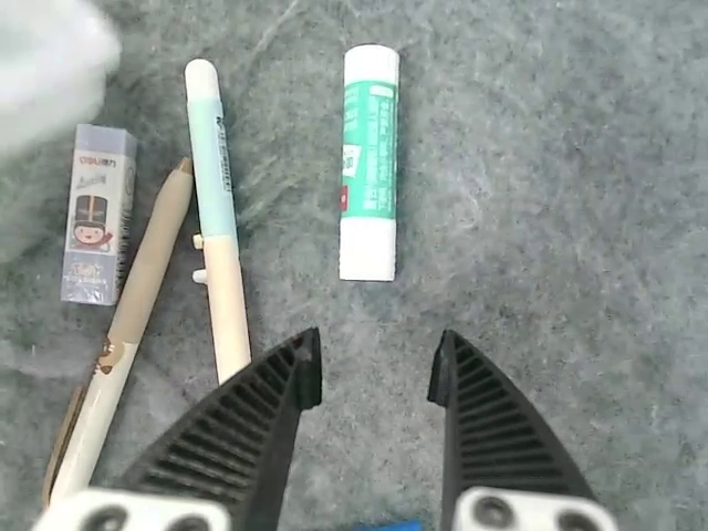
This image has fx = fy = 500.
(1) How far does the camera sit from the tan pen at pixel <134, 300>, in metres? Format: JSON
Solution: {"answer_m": 0.177}
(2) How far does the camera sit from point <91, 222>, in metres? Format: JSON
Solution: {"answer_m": 0.171}
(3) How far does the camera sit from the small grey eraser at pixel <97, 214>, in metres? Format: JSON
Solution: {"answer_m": 0.171}
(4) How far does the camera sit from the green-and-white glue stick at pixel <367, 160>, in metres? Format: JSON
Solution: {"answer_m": 0.176}
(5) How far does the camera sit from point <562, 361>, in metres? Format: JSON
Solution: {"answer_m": 0.196}
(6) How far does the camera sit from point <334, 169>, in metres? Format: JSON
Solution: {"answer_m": 0.191}
